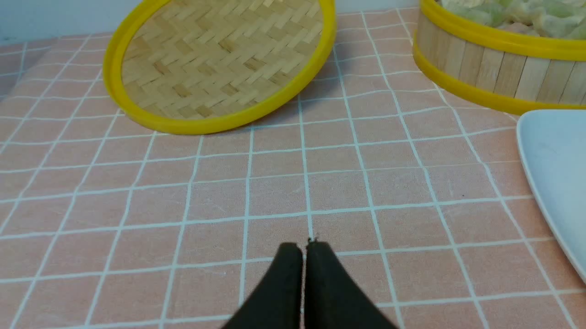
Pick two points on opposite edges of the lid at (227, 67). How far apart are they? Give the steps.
Physical size ≈ 22.3 cm
Edge pixels: (103, 67), (322, 67)
Size in pixels = 322 - 103 = 219 px
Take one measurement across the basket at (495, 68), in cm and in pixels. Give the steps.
Physical size ≈ 7.0 cm
Edge pixels: (488, 107), (508, 31)
Size in pixels = √((508 - 488)² + (107 - 31)²) = 79 px
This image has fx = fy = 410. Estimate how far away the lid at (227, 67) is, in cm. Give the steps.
Distance from the camera = focal length × physical size / size in pixels = 410 × 22.3 / 219 = 41.7 cm
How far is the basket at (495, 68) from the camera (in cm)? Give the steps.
Distance from the camera = focal length × physical size / size in pixels = 410 × 7.0 / 79 = 36.3 cm
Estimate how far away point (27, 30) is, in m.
0.58
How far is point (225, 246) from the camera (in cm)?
29.3
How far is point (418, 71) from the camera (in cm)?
45.2
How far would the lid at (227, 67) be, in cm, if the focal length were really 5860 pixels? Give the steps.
Distance from the camera = focal length × physical size / size in pixels = 5860 × 22.3 / 219 = 596.7 cm
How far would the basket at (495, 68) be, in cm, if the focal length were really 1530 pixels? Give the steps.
Distance from the camera = focal length × physical size / size in pixels = 1530 × 7.0 / 79 = 135.6 cm
